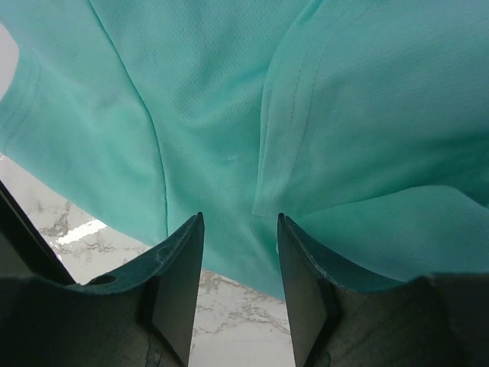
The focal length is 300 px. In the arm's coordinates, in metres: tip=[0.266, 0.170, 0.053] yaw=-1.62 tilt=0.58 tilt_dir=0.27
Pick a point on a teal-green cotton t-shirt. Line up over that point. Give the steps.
Teal-green cotton t-shirt: at (333, 114)
Going straight down, the gripper lands at: (250, 202)
Error right in the picture ≈ 0.041 m
Error up in the picture ≈ 0.054 m
Picture right, in the arm's axes = (cos(yaw), sin(yaw)) = (cos(-1.62), sin(-1.62)) = (-0.049, -0.999)
Picture up, in the arm's axes = (-sin(yaw), cos(yaw)) = (0.999, -0.049)
Move = error right * picture right + error up * picture up = 0.041 * (-0.049, -0.999) + 0.054 * (0.999, -0.049) = (0.052, -0.044) m
Goal = tip + move = (0.266, 0.170) + (0.052, -0.044) = (0.318, 0.126) m
Distance to move = sqrt(0.052^2 + (-0.044)^2) = 0.068 m
Lined up to begin with (within 0.02 m)? 0.068 >= 0.02, so no
